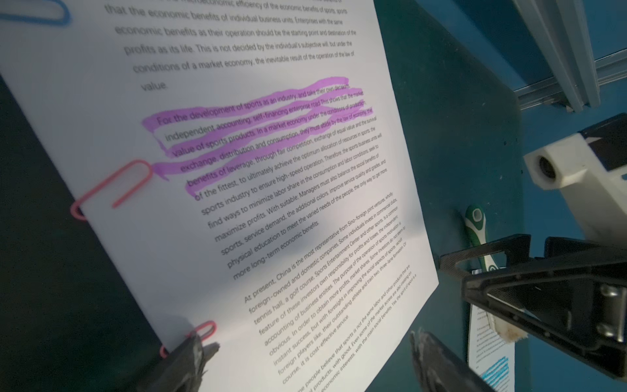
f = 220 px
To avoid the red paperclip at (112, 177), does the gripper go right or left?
Right.
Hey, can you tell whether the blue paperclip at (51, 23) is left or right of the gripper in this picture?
Left.
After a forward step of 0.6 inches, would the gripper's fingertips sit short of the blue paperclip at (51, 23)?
Yes.
